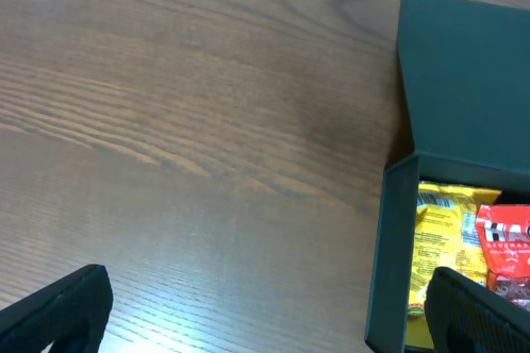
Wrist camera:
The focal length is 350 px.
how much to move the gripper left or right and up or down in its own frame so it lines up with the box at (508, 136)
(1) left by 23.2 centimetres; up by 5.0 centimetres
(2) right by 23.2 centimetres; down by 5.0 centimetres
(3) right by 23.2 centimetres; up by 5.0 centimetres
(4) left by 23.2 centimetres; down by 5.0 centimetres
(2)
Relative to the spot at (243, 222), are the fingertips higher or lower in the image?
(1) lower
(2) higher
(1)
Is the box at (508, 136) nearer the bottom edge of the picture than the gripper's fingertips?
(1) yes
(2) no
(2)
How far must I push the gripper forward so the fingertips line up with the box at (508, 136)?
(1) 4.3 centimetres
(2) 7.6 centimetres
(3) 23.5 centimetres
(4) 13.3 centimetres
(3)
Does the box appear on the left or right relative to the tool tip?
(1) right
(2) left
(1)
